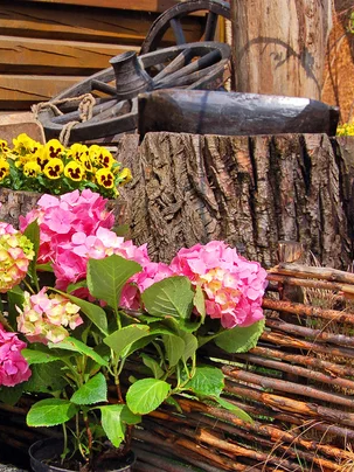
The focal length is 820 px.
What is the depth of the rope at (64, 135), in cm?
455.9
